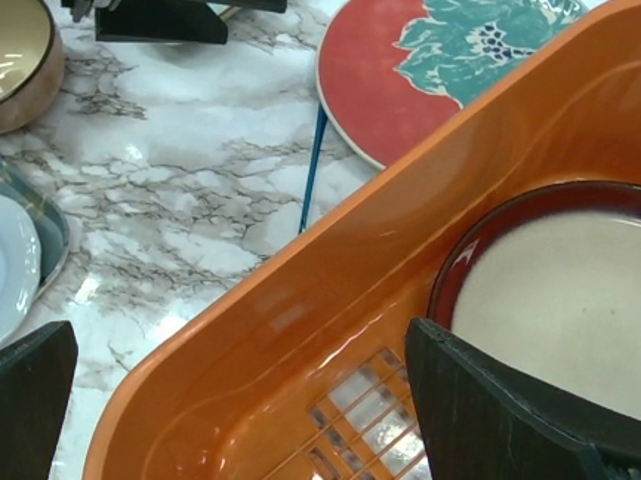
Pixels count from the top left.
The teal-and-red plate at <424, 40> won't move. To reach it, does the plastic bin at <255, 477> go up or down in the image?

up

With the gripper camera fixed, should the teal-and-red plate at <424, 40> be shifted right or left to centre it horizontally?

left

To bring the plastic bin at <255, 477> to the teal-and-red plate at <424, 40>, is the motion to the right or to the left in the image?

right

